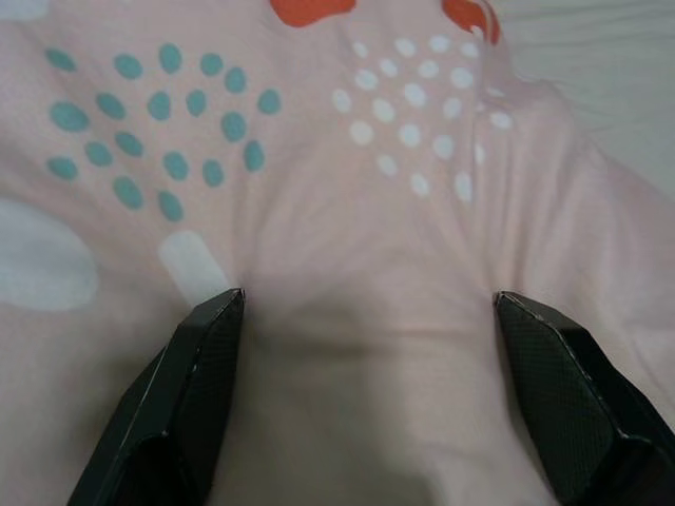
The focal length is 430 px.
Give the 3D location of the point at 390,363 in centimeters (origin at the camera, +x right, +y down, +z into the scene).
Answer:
(1.3, 2.7, 10.1)

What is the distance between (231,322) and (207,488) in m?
0.033

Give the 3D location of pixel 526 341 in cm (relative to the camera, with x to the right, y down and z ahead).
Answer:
(4.2, 2.1, 9.5)

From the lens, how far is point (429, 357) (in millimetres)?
102

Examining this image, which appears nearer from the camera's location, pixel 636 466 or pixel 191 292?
pixel 636 466

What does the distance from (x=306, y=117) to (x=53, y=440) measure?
8.7 cm

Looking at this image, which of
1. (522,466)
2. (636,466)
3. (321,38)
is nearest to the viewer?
(636,466)

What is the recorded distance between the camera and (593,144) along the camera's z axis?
13.1 centimetres

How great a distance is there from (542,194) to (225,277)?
3.55 inches

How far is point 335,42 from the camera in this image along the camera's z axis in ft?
0.373

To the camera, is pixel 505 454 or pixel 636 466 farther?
pixel 505 454

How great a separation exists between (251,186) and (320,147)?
21mm

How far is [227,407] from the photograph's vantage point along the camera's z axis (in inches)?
3.61

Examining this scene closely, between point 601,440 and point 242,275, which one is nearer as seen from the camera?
point 601,440

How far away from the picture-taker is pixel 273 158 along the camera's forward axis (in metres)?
0.108

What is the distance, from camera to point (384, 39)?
11.9 cm

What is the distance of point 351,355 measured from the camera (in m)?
0.102

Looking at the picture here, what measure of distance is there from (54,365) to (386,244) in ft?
0.257

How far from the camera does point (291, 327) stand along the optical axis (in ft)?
0.341

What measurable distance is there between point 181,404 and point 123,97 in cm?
7.1

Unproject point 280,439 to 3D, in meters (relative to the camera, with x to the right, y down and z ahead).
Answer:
(-0.013, 0.042, 0.093)

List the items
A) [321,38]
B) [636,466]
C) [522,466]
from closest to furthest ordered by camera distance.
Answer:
[636,466] → [522,466] → [321,38]

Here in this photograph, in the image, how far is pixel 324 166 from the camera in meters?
0.111
